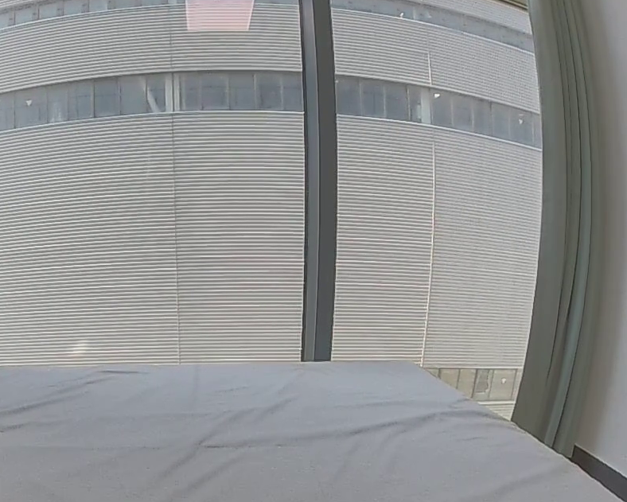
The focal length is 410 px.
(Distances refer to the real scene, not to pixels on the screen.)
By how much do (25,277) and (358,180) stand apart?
4.177ft

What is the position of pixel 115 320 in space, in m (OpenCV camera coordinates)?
(-0.725, 0.230, 1.402)

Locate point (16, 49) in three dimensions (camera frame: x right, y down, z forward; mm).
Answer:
(-1044, -872, 1330)

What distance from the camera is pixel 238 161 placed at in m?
1.573

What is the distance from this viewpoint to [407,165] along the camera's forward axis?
1633 millimetres

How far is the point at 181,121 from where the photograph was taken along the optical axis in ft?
4.967

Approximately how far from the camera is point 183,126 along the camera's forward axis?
151.5cm

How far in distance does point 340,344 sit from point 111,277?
88.5 cm

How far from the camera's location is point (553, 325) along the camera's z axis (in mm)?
1589

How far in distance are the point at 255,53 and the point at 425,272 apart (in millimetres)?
1036

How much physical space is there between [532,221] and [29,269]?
1.997 metres

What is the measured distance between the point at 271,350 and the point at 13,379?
96.4 cm

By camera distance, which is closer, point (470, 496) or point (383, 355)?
point (470, 496)

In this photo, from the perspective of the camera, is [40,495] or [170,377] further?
[170,377]

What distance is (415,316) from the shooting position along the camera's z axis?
1.619 metres

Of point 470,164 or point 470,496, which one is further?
point 470,164

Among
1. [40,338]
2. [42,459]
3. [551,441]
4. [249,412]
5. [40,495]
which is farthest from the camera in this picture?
[551,441]

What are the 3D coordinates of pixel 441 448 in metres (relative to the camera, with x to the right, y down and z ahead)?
(0.282, 0.379, 0.794)

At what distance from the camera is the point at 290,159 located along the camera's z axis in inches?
64.30

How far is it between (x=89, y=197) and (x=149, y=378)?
727mm

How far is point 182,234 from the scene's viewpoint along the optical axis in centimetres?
150.0

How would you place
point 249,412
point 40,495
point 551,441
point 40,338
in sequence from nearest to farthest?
point 40,495
point 249,412
point 40,338
point 551,441

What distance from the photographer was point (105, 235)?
1.407 meters
